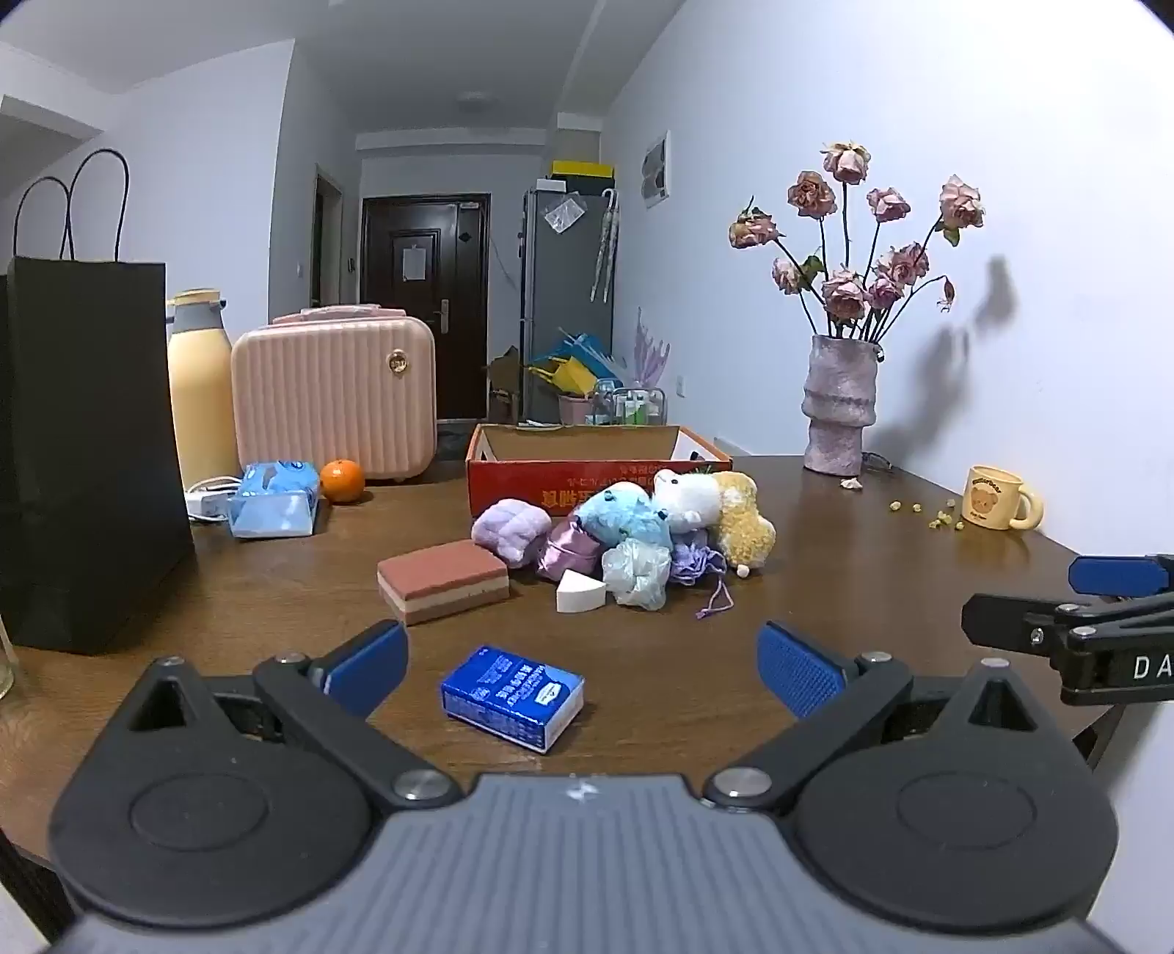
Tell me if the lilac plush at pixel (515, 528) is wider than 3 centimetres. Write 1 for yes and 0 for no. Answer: 1
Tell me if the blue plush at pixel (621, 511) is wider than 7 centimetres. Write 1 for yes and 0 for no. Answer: 0
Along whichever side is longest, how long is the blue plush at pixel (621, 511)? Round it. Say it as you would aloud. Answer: eight centimetres
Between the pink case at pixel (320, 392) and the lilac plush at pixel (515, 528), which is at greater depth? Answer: the pink case
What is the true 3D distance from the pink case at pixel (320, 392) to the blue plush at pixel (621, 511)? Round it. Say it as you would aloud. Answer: forty-eight centimetres
